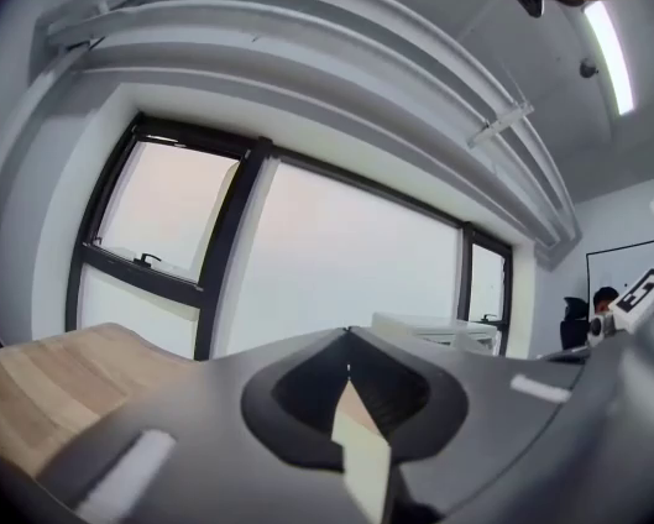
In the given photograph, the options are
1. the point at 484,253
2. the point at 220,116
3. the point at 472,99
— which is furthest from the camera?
the point at 484,253

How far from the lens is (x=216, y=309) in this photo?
0.794 meters

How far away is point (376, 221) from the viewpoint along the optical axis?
1.141 meters

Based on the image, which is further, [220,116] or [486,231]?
[486,231]

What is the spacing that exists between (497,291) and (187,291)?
8.080 feet

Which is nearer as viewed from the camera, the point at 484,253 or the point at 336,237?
the point at 336,237

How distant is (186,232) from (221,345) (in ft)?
1.979

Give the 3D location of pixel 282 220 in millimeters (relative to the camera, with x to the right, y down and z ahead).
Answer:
(-246, -224, 991)

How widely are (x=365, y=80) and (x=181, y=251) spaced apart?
125.3 cm

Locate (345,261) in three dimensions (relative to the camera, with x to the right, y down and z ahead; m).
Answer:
(0.106, -0.003, 1.061)

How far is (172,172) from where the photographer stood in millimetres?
813

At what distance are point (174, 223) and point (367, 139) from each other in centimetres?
109.7

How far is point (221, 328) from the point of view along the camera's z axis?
86.4 centimetres

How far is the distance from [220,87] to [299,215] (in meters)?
0.779

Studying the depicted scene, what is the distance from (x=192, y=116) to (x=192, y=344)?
3.928 feet

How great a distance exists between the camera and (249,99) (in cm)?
62.8

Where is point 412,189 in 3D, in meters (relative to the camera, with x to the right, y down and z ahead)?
(0.563, -0.473, 1.092)

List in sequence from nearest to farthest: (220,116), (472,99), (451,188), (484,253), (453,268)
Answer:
(472,99)
(220,116)
(451,188)
(453,268)
(484,253)

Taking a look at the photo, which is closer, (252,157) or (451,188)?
(252,157)

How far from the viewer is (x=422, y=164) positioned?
88.1 cm

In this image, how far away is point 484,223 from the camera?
4.117 ft

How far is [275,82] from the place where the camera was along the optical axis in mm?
662

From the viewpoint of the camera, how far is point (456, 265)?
4.324ft
